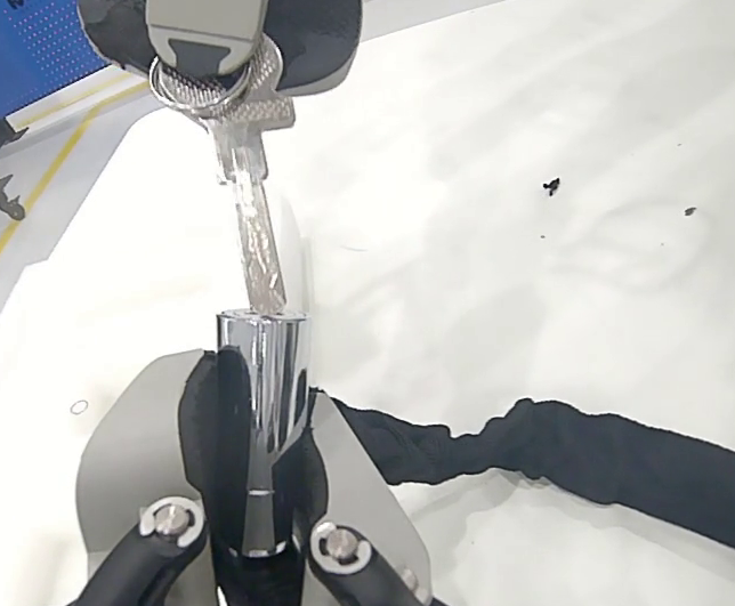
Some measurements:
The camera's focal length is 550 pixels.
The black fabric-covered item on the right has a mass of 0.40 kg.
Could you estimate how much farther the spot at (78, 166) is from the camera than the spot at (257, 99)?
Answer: Just about 238.6 centimeters.
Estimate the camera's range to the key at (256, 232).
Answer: It's about 11.9 centimeters away.
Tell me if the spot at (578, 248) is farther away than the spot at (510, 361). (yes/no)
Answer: yes
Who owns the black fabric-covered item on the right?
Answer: Can't tell from the photo
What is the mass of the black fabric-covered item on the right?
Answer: Its mass is 0.40 kg.
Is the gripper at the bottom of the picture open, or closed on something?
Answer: It is closed on a shiny metal cylinder.
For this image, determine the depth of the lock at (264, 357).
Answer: Estimated at 11.4 centimeters.
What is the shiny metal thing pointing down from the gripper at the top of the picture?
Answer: A key
